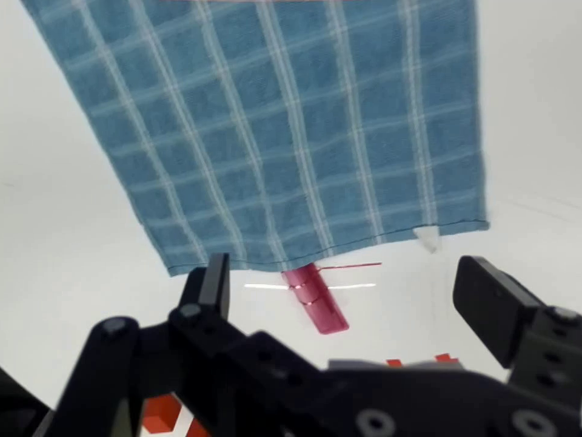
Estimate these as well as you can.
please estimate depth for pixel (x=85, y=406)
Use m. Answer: 0.079 meters.
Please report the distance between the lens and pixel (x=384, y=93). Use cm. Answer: 40.2 centimeters.
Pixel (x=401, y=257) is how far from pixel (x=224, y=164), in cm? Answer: 23.5 centimeters.
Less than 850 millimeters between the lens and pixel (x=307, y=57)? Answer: Yes.
